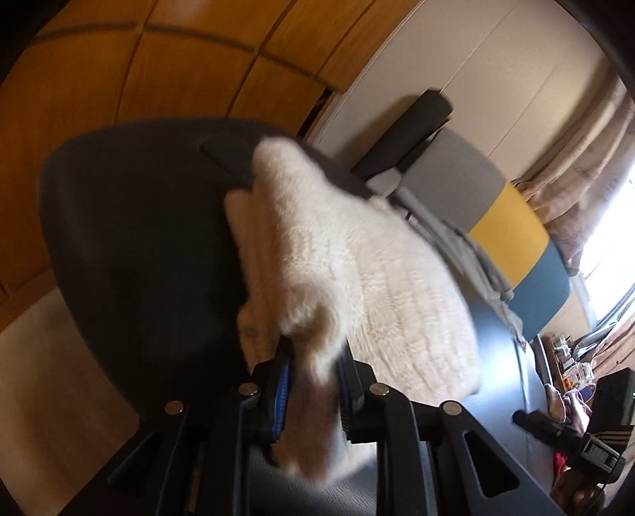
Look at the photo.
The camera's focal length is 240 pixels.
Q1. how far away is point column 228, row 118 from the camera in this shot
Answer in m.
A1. 0.403 meters

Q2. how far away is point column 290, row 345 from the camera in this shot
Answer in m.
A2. 0.098 meters

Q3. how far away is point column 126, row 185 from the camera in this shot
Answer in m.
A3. 0.171 meters

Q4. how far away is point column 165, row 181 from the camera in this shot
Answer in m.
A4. 0.202 meters

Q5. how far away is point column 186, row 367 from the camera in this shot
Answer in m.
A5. 0.121 meters

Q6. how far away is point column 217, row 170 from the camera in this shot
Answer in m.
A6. 0.259 meters

